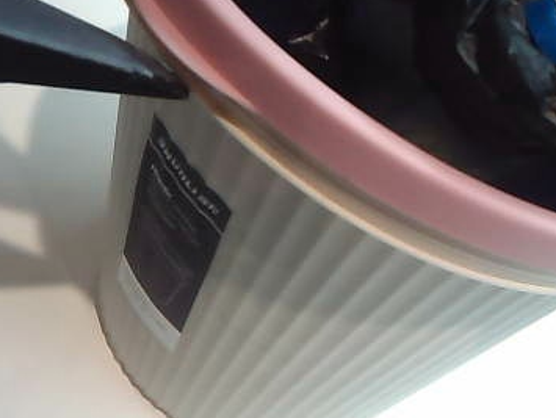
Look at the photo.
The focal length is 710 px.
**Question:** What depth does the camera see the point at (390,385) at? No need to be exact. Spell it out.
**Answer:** thirty centimetres

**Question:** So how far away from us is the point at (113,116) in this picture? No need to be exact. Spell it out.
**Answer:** forty-eight centimetres

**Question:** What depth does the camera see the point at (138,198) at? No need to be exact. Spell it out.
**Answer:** twenty-seven centimetres

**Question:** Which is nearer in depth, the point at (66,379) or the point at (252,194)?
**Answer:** the point at (252,194)

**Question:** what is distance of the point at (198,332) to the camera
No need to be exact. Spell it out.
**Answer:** twenty-nine centimetres

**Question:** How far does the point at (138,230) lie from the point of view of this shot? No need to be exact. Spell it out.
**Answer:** twenty-nine centimetres

